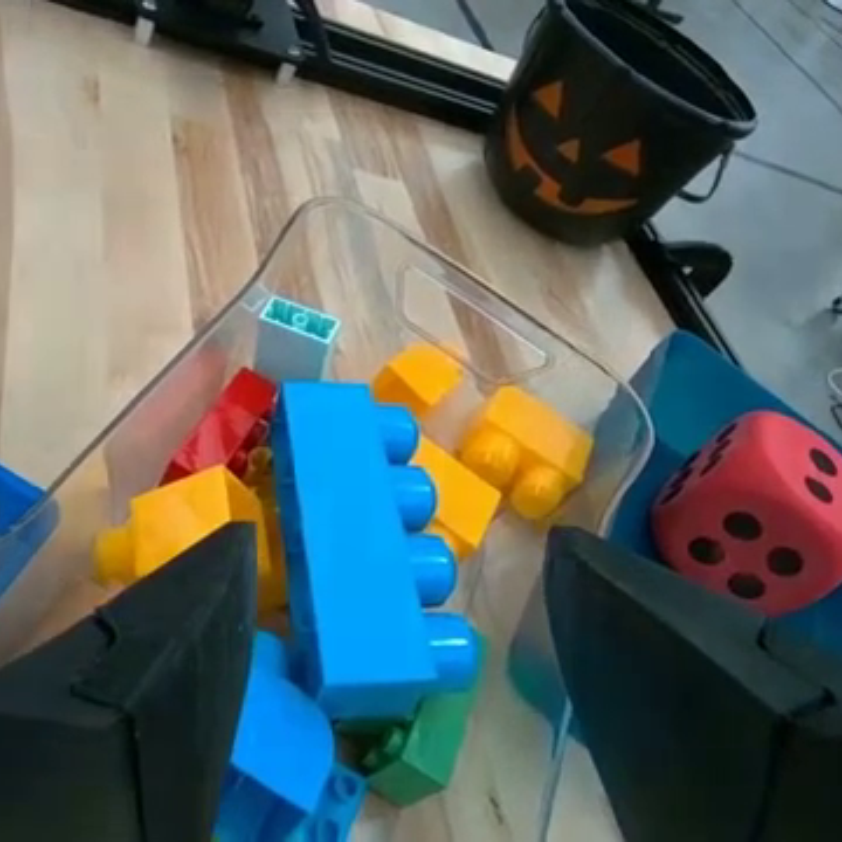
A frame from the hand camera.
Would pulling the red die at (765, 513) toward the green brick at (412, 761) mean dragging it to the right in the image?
no
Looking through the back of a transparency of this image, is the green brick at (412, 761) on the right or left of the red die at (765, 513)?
right
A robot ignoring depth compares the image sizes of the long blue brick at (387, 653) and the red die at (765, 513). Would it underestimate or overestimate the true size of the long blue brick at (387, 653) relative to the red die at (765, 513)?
overestimate
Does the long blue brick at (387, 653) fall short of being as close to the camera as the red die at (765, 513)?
no
